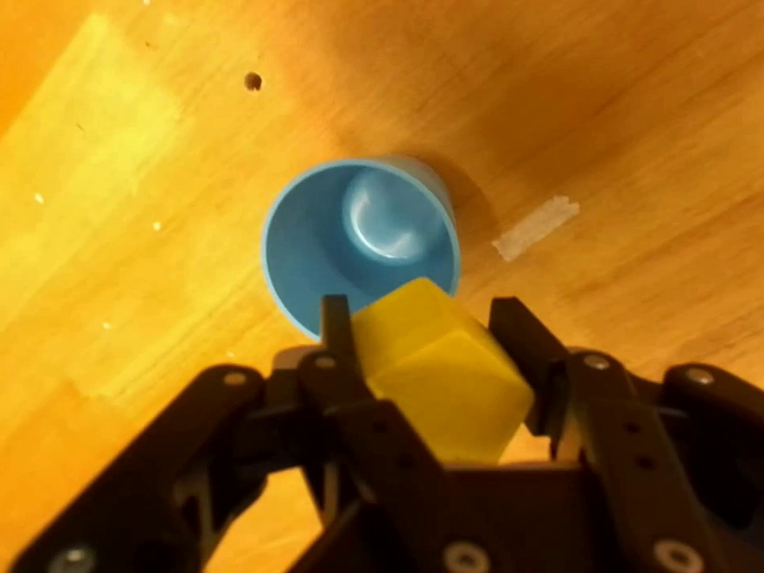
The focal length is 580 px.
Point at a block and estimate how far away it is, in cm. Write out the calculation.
Position in the image: (446, 375)
Opposite edges: (373, 303), (509, 441)
Apparent size = √((509 − 373)² + (441 − 303)²) = 194 px
True size ≈ 5.0 cm
Depth = focal length × true size ÷ apparent size = 580 × 5.0 ÷ 194 = 14.9 cm
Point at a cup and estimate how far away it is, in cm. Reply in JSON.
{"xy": [323, 239], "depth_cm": 27.4}
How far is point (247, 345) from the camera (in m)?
0.345
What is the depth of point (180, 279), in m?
0.345
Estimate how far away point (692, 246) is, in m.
0.253
